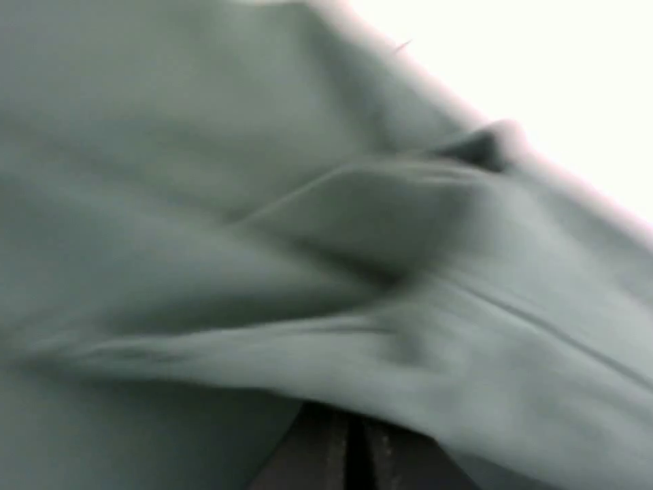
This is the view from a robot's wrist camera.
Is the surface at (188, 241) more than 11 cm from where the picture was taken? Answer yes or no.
Yes.
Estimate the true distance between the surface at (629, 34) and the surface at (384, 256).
Just about 8.4 cm.
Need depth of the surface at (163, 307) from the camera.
About 14.3 cm.
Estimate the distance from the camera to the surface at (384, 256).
Looks like 14.4 cm.
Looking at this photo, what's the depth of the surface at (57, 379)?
13.8 cm, roughly.
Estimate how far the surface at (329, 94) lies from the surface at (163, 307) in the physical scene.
Estimated: 6.8 cm.
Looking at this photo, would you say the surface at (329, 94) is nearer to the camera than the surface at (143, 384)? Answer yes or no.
No.
